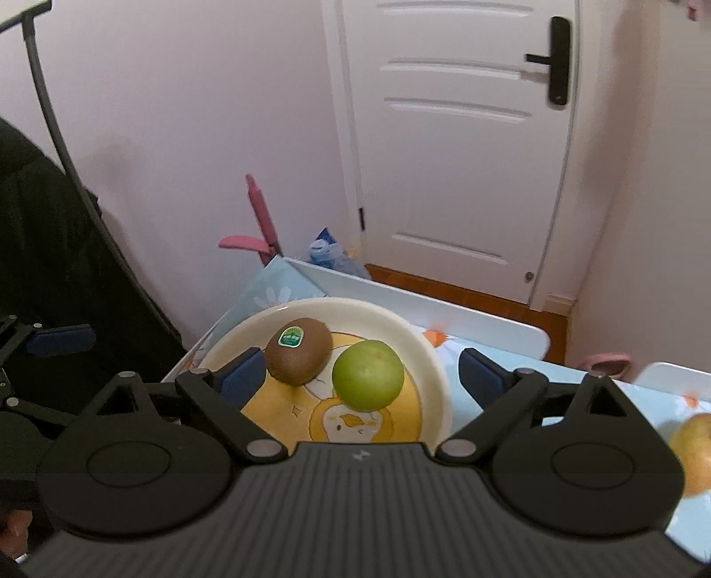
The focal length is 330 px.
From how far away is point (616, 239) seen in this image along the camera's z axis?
30.70 inches

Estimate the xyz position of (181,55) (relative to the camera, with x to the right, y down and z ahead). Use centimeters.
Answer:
(-40.1, -49.0, 54.6)

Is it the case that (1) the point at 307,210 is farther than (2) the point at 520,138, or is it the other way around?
(1) the point at 307,210

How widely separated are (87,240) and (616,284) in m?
1.209

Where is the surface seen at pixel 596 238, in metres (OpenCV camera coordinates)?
(0.842, -0.124, 0.955)

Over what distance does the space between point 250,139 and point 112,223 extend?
45.3 centimetres

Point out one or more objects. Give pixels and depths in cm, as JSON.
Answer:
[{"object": "green fruit", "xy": [368, 376], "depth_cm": 21.8}, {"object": "plate", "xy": [428, 378], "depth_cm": 23.9}, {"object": "kiwi", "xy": [300, 351], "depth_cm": 24.8}]

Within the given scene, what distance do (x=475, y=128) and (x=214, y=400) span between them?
1098 millimetres

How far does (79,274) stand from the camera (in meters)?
0.372

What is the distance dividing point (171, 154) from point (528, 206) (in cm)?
108.9

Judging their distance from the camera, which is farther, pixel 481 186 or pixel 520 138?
pixel 481 186

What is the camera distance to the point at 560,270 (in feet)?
3.644

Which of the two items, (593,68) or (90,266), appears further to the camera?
(593,68)

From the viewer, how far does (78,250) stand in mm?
379

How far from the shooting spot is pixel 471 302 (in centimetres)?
134.7

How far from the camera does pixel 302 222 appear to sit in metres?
1.168

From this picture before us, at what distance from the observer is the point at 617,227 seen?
2.553 ft

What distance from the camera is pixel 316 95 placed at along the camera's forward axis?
1019mm
